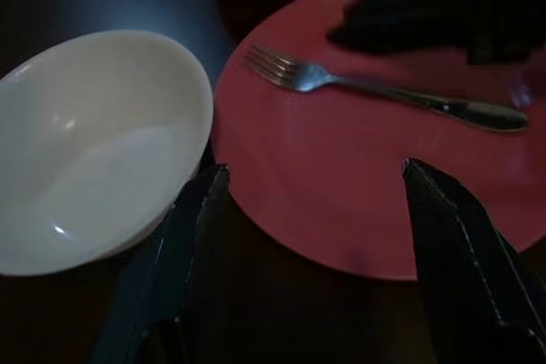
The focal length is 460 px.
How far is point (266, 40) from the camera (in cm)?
31.0
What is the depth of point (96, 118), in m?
0.295
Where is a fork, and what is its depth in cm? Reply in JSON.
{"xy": [289, 73], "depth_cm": 29.8}
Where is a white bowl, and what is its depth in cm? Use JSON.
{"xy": [70, 159], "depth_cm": 28.5}
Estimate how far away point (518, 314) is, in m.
0.063
